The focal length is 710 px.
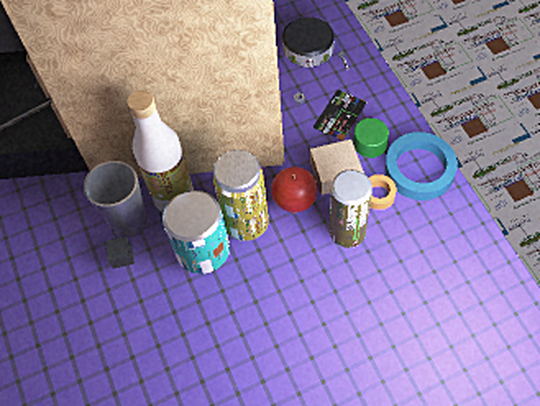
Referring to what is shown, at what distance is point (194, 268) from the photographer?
0.987 metres

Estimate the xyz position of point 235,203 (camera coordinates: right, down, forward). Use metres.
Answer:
(-0.043, 0.000, 0.923)

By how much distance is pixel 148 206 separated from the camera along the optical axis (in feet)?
3.486

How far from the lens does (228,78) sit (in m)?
0.897

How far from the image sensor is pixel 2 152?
1.034m

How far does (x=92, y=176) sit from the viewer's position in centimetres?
96.9

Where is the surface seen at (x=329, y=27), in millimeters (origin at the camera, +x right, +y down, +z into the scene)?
(98, -291, 1168)

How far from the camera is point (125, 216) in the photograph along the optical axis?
0.974 m

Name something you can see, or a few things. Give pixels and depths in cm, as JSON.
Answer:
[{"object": "cup", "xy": [112, 189], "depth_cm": 101.3}, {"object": "cylinder", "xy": [371, 137], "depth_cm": 105.9}, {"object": "box", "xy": [332, 163], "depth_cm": 103.6}, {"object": "can", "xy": [307, 41], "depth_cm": 115.5}]

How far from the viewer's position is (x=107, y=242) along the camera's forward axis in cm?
100.5

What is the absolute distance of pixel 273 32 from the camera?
83.6 cm
